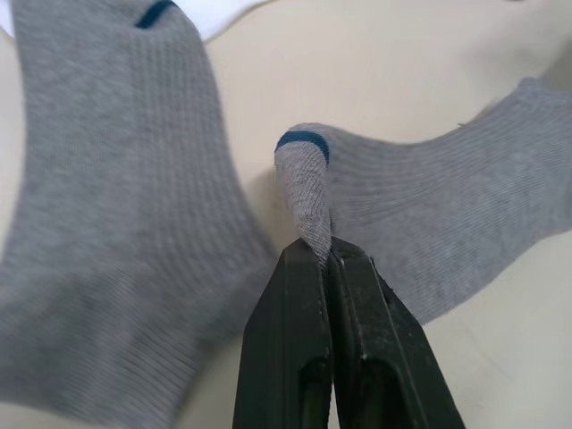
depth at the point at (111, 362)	8.8 cm
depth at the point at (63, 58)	15.1 cm
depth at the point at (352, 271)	7.1 cm
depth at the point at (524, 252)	13.8 cm
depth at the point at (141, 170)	13.2 cm
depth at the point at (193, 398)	9.2 cm
